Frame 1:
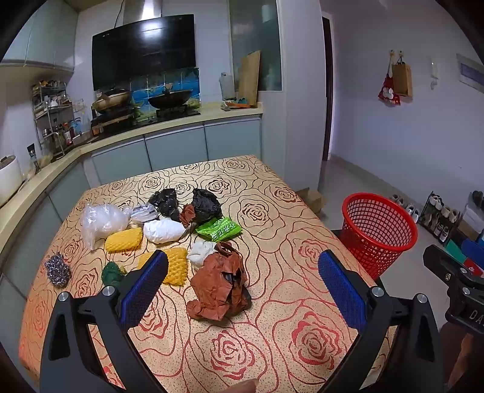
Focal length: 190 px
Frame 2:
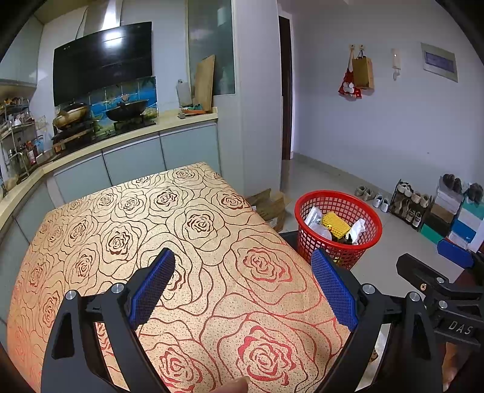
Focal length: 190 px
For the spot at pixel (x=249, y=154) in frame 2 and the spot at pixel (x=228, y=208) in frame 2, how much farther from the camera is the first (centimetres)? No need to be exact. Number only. 68
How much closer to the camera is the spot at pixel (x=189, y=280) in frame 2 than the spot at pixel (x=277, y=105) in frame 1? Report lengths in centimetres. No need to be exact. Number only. 70
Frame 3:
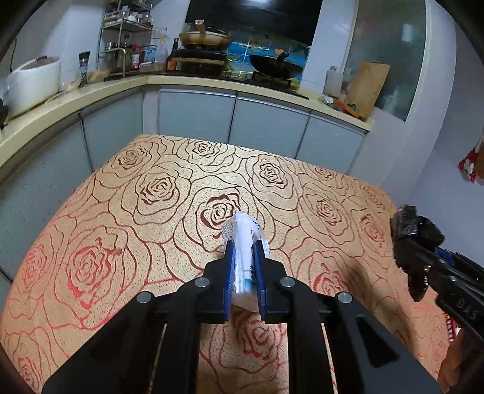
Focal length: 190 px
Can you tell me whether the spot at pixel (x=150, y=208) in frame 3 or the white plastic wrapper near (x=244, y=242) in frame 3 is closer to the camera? white plastic wrapper near (x=244, y=242) in frame 3
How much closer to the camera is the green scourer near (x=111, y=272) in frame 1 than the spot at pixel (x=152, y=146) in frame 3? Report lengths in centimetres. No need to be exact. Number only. 13
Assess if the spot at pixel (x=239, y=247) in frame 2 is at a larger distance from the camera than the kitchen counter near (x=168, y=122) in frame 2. No.
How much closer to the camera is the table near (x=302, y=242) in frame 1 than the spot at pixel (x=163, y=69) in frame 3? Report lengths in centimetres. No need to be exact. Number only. 61
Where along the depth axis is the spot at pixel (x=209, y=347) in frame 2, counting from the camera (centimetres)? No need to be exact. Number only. 16
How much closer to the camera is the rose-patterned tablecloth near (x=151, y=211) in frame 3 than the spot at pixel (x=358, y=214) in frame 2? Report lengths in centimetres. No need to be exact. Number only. 20
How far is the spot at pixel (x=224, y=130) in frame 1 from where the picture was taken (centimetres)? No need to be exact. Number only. 109
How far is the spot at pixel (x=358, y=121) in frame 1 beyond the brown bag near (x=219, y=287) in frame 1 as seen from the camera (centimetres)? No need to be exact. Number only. 157
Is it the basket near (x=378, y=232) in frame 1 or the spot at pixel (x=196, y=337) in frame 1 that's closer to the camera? spot at pixel (x=196, y=337) in frame 1
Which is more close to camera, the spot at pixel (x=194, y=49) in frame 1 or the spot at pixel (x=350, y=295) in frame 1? spot at pixel (x=350, y=295) in frame 1
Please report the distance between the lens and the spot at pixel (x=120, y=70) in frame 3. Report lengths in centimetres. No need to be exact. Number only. 63
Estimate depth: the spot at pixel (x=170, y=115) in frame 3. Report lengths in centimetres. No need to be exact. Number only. 77
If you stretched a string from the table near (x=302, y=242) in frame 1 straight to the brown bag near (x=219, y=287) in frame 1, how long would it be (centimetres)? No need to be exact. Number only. 17
